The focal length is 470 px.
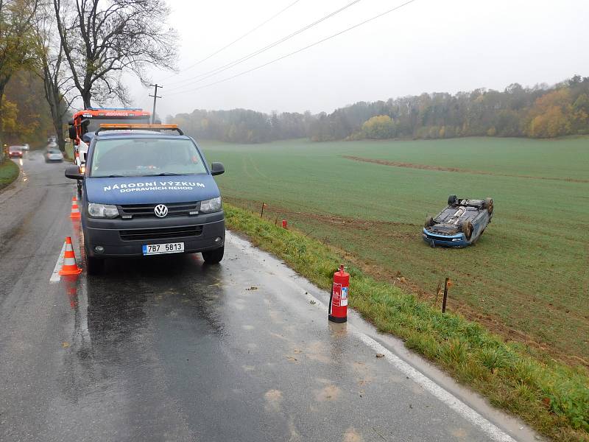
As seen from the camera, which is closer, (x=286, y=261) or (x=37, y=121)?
(x=286, y=261)

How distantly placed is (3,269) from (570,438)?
772 centimetres

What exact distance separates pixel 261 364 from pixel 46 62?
109 ft

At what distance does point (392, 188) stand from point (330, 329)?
100.0 feet

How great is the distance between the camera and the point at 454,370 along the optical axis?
4.18 meters

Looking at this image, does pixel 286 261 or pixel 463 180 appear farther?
pixel 463 180

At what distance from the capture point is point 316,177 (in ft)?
141

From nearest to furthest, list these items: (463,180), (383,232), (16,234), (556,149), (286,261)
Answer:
(286,261) → (16,234) → (383,232) → (463,180) → (556,149)

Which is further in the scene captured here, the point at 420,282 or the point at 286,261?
the point at 420,282

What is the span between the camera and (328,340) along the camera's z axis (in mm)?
4875

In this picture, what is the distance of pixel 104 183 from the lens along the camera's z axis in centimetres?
685

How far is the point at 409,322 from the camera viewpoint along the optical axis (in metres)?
5.38

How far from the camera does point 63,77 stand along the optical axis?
156 feet

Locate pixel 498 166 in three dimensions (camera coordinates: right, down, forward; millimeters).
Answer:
(23523, -6315, 53938)

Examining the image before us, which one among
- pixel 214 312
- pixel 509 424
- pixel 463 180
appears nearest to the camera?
pixel 509 424

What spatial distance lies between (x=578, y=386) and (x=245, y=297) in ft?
12.5

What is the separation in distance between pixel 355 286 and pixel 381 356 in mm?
2295

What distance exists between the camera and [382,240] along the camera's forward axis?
646 inches

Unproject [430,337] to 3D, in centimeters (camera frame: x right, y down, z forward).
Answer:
(140, 121, 484)

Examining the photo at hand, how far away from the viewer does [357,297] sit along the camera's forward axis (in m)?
6.27

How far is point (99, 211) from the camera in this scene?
6398 mm

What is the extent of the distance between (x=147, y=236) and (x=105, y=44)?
34575mm

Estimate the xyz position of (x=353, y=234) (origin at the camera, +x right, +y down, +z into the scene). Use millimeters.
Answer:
(2114, 492, 16922)
